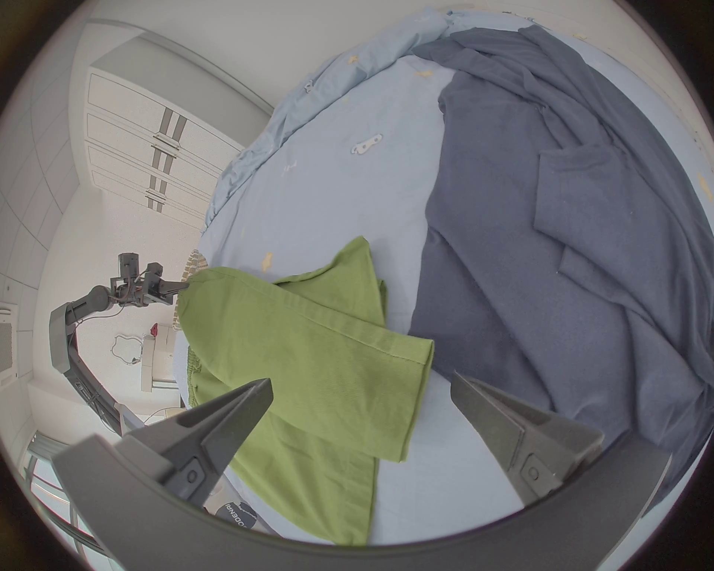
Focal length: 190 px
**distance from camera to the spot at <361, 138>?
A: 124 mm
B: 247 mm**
B

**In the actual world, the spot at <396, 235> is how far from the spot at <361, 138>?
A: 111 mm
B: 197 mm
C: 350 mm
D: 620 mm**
B

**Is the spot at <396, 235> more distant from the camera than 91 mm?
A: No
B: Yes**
B

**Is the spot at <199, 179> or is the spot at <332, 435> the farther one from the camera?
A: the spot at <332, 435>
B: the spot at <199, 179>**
B

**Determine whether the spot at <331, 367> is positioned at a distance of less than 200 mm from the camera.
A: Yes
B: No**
A

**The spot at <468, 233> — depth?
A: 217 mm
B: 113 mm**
B

